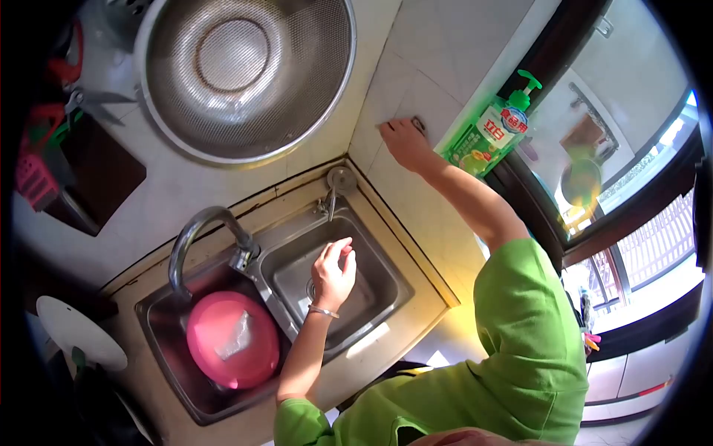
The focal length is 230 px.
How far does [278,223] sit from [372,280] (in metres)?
0.354

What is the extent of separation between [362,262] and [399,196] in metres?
0.269

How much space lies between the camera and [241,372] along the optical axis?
0.469m

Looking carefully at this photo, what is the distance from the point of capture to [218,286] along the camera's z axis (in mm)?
548

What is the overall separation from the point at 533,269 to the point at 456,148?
11.80 inches

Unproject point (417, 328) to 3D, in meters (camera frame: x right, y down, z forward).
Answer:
(0.140, 0.285, 0.517)

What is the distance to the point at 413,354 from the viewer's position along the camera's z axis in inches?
39.50

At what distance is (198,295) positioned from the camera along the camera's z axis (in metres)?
0.506

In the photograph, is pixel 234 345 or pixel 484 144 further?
pixel 234 345

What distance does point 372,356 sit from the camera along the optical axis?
469mm

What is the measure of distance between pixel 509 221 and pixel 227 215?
17.82 inches

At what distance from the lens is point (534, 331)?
134 millimetres

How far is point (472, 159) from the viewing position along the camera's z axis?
0.405 m

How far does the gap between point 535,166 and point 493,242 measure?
1149 mm

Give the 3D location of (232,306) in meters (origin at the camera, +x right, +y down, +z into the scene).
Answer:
(-0.385, 0.269, 0.559)

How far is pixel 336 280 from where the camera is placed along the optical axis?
1.182 feet

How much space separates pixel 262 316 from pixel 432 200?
57.1 cm

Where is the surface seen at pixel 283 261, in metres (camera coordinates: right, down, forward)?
(-0.277, 0.161, 0.759)

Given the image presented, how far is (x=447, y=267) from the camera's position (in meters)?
0.545
